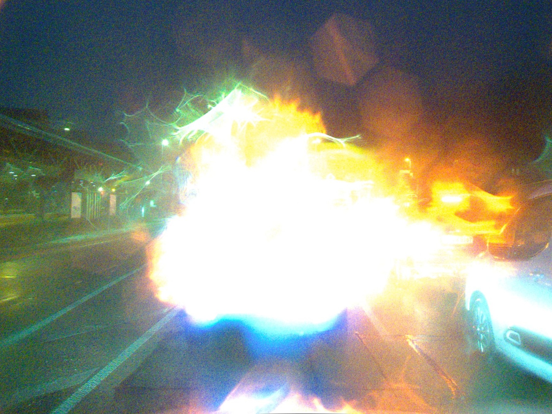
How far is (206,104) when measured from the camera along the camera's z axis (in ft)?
76.9

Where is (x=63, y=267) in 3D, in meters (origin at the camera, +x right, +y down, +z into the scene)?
(-5.19, 1.42, 13.91)

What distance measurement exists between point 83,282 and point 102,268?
2983 millimetres

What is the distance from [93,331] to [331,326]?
3.07 meters

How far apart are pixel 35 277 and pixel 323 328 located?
28.1ft

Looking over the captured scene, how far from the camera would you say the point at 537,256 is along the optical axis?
14.3 ft

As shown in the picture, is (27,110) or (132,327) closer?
(132,327)

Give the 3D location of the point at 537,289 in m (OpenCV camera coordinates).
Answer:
(2.08, 0.63, 4.34)

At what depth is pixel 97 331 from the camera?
270 inches

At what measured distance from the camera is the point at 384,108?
48.8m

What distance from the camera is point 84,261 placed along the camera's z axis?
50.9ft

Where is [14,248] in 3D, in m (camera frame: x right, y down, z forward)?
(-8.56, 1.30, 18.72)

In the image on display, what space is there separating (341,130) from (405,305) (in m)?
41.8

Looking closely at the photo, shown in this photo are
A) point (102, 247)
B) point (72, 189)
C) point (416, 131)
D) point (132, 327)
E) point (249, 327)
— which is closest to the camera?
point (249, 327)

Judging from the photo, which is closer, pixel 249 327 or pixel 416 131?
pixel 249 327

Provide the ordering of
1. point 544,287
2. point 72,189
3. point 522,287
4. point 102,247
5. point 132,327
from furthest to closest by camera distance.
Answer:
point 72,189, point 102,247, point 132,327, point 522,287, point 544,287

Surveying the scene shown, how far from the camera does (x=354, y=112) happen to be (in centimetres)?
4917

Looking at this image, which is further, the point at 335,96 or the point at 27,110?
the point at 335,96

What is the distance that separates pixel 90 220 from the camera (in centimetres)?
3225

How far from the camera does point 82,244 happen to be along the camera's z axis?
20630 mm

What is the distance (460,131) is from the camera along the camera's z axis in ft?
123

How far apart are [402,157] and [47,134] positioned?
96.9 ft

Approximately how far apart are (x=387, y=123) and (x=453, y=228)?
40.5 metres
